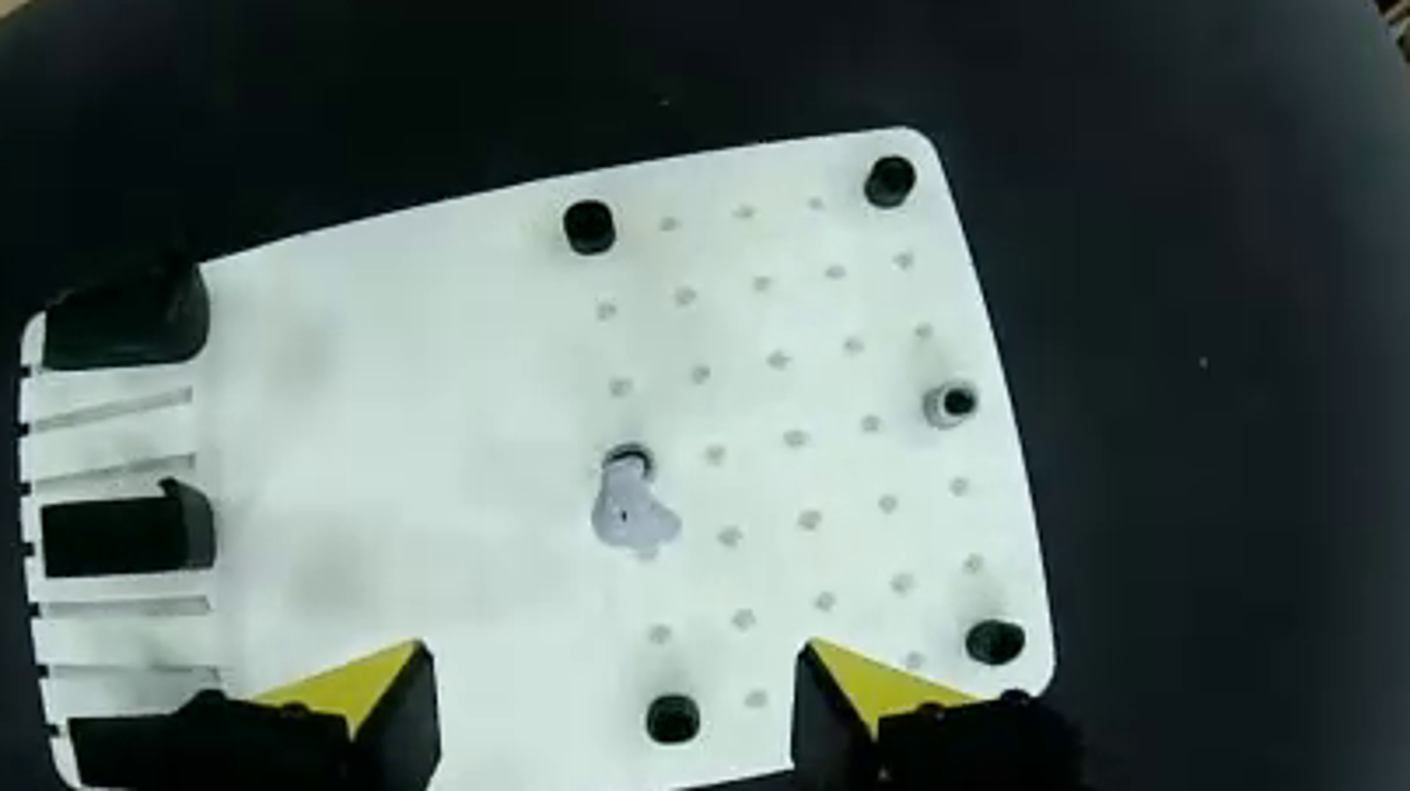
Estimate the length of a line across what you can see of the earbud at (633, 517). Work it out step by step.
Actual size ~ 2.2 cm
Edges: (605, 457), (651, 555)
Apparent size = sqrt((651 - 605)**2 + (555 - 457)**2) = 108 px
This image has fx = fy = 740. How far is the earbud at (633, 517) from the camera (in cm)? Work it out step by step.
Distance from the camera = focal length * actual size / apparent size = 740 * 2.2 / 108 = 15.1 cm
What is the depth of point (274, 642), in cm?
16.8
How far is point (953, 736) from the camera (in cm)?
7.7
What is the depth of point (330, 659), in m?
0.167
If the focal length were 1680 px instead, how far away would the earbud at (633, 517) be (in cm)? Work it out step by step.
Distance from the camera = focal length * actual size / apparent size = 1680 * 2.2 / 108 = 34.2 cm
